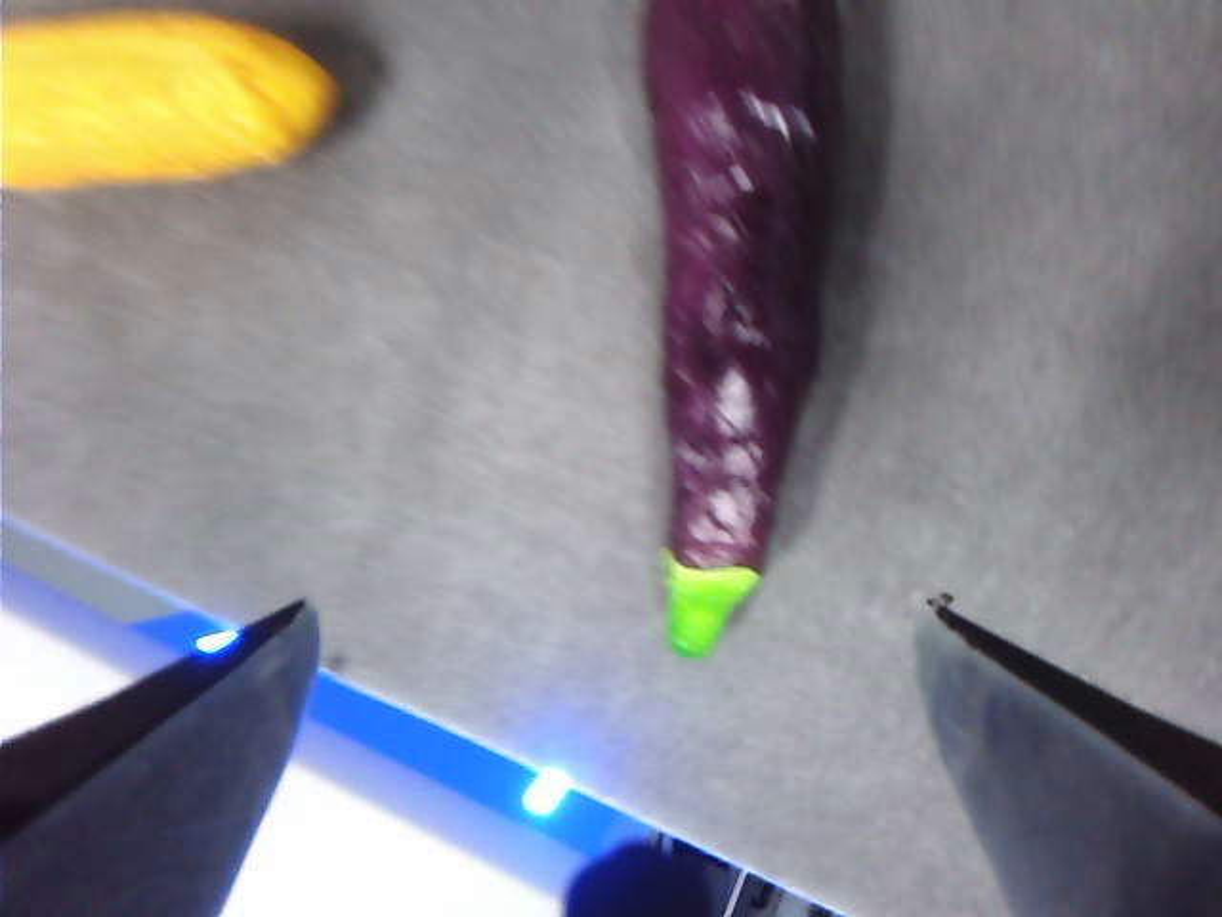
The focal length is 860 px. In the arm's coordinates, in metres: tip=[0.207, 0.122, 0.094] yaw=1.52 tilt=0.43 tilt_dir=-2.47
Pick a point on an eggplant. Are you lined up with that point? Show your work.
Eggplant: at (739, 71)
Spot straight below the gripper: (715, 548)
Gap right in the image ≈ 0.007 m
Gap up in the image ≈ 0.103 m
Image right, in the arm's axes = (cos(yaw), sin(yaw)) = (cos(1.52), sin(1.52)) = (0.051, 0.999)
Image up, in the arm's axes = (-sin(yaw), cos(yaw)) = (-0.999, 0.051)
Move = gap right * image right + gap up * image up = 0.007 * (0.051, 0.999) + 0.103 * (-0.999, 0.051) = (-0.103, 0.012) m
New position = tip + move = (0.207, 0.122) + (-0.103, 0.012) = (0.104, 0.134) m
Distance to move = sqrt((-0.103)^2 + 0.012^2) = 0.104 m
Lined up (within 0.02 m)? 0.104 >= 0.02, so no
